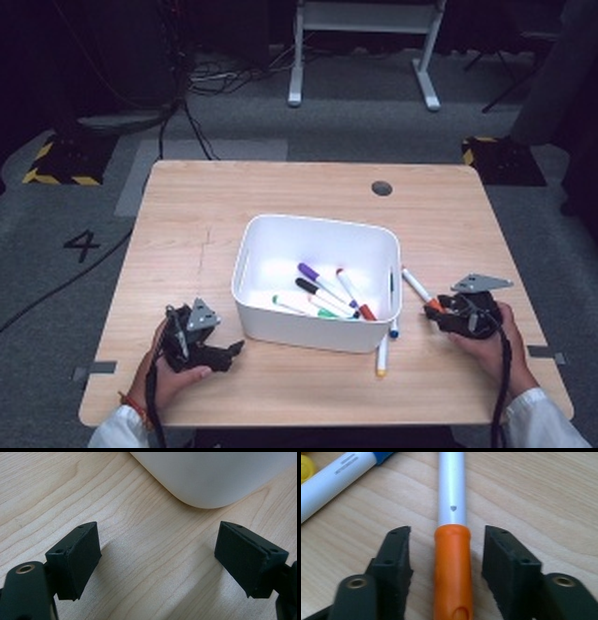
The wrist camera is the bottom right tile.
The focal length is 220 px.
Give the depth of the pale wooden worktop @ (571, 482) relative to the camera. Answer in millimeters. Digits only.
141
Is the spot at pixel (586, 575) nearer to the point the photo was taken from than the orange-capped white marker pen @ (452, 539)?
No.
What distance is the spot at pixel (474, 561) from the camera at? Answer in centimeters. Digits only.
11.5
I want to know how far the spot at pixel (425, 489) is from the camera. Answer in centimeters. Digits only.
12.9
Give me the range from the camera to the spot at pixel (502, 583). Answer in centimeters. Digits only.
7.7
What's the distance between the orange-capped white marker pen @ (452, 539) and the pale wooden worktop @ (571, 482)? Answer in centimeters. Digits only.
9.6
